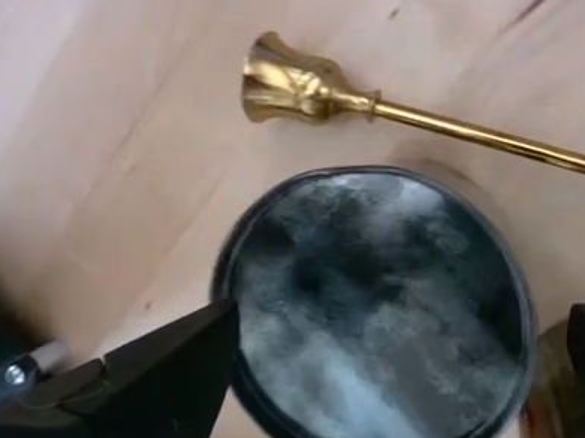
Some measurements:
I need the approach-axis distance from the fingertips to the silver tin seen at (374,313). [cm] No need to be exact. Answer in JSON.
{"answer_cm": 1}
